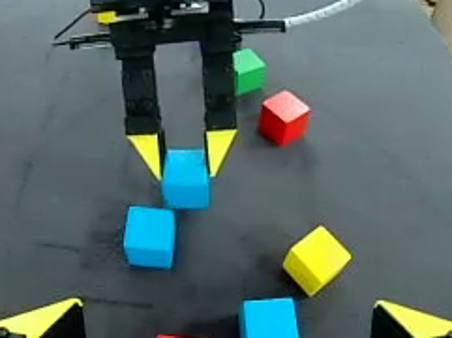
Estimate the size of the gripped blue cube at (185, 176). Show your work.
True size ~ 4.2 cm
Edge pixels: (185, 149), (185, 209)
Size in pixels = 209 - 149 = 60 px
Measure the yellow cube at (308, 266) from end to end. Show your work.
True size ~ 4.0 cm
Edge pixels: (294, 281), (336, 239)
Size in pixels = sqrt((336 - 294)**2 + (281 - 239)**2) = 59 px
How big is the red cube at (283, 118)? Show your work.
True size ~ 4.2 cm
Edge pixels: (266, 137), (300, 102)
Size in pixels = sqrt((300 - 266)**2 + (137 - 102)**2) = 49 px
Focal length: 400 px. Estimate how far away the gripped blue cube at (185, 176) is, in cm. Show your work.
Depth = focal length * true size / size in pixels = 400 * 4.2 / 60 = 28.0 cm
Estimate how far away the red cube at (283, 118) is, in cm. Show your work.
Depth = focal length * true size / size in pixels = 400 * 4.2 / 49 = 34.3 cm
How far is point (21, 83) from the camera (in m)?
0.370
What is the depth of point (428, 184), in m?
0.328
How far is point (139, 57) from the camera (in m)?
0.240
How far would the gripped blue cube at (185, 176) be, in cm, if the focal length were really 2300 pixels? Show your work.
Depth = focal length * true size / size in pixels = 2300 * 4.2 / 60 = 161.0 cm
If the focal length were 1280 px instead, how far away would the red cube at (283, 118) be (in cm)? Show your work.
Depth = focal length * true size / size in pixels = 1280 * 4.2 / 49 = 109.7 cm
